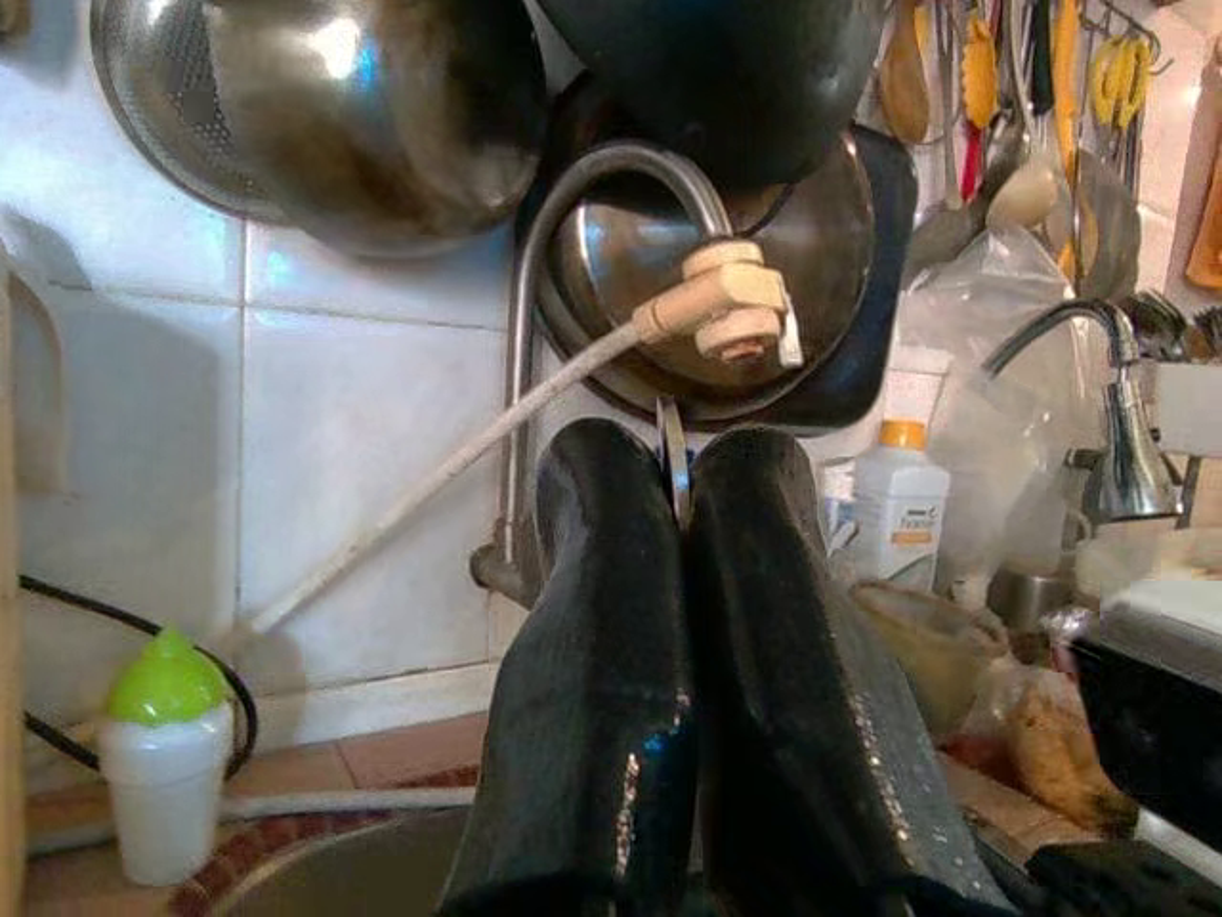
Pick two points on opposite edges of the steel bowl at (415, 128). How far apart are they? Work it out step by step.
Physical size: about 15.7 cm
Edge pixels: (231, 128), (543, 128)
Size in pixels = 543 - 231 = 312 px
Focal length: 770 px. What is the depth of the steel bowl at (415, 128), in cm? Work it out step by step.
Distance from the camera = focal length * physical size / size in pixels = 770 * 15.7 / 312 = 38.7 cm
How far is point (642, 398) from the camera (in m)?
0.552
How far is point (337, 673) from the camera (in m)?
0.495
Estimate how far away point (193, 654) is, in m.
0.368
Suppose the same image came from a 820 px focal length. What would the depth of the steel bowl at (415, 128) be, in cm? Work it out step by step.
Distance from the camera = focal length * physical size / size in pixels = 820 * 15.7 / 312 = 41.3 cm
